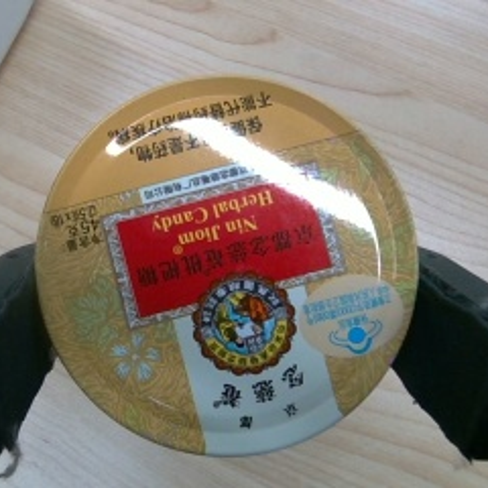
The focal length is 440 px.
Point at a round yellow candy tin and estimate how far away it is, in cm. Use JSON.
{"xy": [226, 259], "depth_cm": 7.3}
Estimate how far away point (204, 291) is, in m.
0.073
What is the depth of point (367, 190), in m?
0.074
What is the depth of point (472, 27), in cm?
19.8
